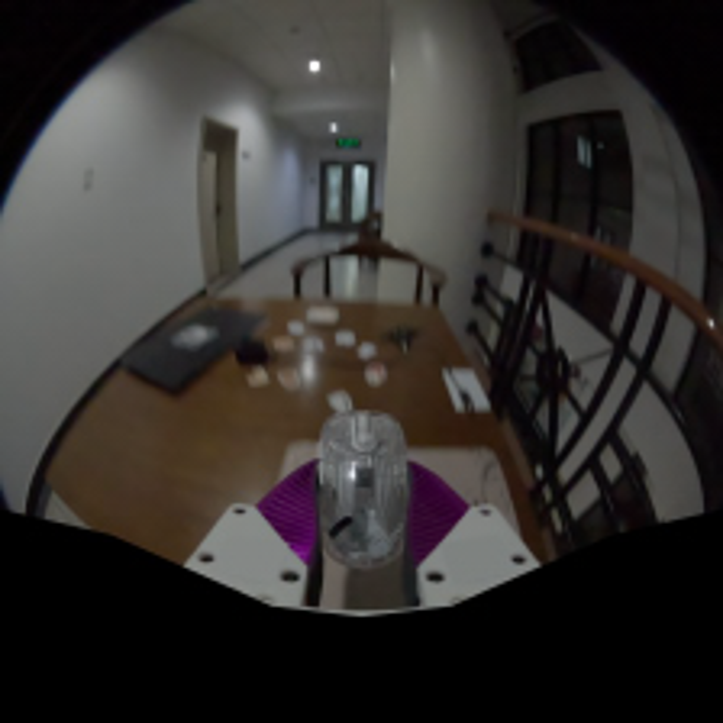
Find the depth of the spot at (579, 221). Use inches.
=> 118.3 inches
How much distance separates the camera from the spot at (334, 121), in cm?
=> 399.5 centimeters
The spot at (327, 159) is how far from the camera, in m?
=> 5.536 meters
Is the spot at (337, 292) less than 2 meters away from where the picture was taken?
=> No
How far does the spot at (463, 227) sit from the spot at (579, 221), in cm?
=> 366.0 centimeters
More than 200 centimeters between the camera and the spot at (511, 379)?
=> No
